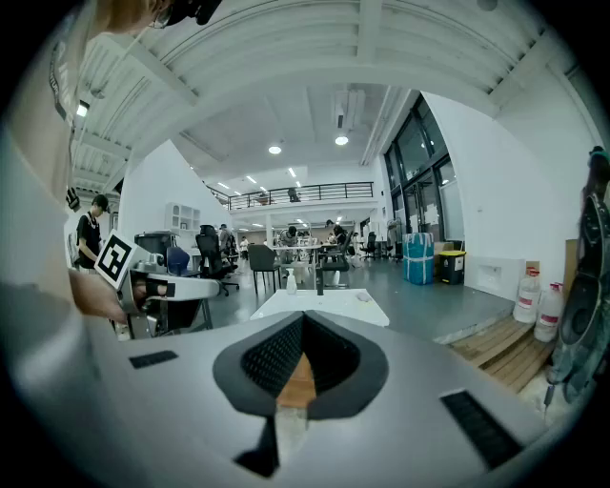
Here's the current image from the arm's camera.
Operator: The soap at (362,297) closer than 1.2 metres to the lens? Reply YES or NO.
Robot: YES
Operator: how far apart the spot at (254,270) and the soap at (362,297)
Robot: approx. 1.77 metres
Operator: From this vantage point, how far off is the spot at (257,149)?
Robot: approx. 6.43 metres
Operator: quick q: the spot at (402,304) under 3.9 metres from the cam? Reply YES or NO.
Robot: YES
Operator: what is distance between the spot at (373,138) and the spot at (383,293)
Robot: approx. 5.79 metres
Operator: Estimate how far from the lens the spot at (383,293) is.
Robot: approx. 2.04 metres
